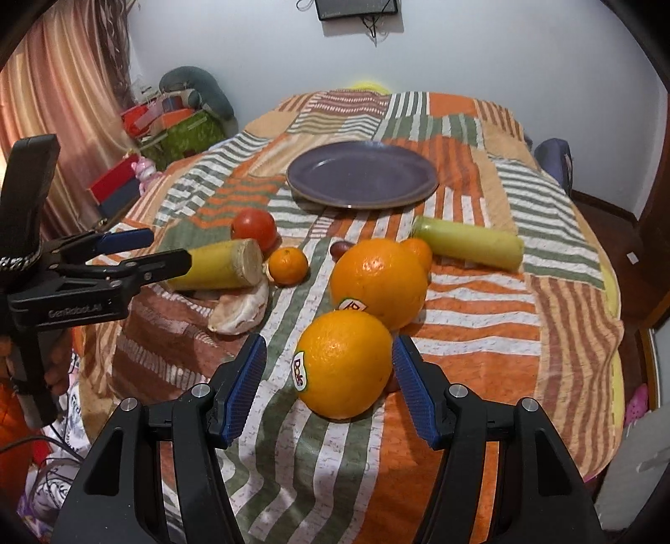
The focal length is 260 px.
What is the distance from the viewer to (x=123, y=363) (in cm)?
18.2

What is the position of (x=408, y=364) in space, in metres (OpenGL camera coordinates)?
(0.030, -0.033, -0.090)

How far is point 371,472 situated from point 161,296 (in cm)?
23.9

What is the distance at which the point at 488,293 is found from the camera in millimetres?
185

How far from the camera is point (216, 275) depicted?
188mm

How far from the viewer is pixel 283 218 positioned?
0.290 m

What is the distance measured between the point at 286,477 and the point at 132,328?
194 mm

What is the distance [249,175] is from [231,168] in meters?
0.078

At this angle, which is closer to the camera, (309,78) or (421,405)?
(421,405)

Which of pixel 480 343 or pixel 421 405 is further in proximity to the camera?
pixel 480 343

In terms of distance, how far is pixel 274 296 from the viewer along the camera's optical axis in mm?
214

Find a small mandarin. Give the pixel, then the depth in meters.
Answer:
(289, 265), 0.210 meters

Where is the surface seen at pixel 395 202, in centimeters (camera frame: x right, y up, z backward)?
(7.1, 7.8, -25.7)

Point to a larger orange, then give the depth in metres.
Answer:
(379, 281), 0.153 metres

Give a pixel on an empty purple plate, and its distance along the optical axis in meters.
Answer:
(362, 173), 0.319 meters

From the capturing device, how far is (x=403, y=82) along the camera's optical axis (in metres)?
1.026

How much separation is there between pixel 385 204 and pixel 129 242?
0.250 metres

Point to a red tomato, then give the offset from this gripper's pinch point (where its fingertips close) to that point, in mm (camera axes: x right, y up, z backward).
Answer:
[253, 227], offset (-70, 83, -104)

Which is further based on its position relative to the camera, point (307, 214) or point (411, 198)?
point (307, 214)

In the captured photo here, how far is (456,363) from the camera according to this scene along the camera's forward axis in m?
0.155

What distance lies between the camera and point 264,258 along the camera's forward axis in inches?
9.85
